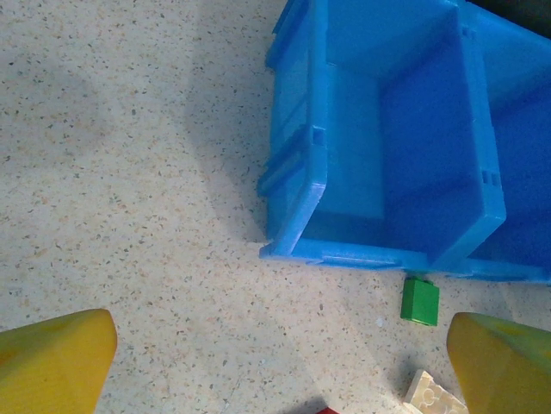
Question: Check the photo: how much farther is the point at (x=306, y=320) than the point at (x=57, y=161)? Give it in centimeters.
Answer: 4.0

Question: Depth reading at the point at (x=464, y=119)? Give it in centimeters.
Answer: 27.1

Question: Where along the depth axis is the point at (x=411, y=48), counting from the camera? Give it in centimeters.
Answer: 33.3

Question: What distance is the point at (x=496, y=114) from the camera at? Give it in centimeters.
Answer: 40.6

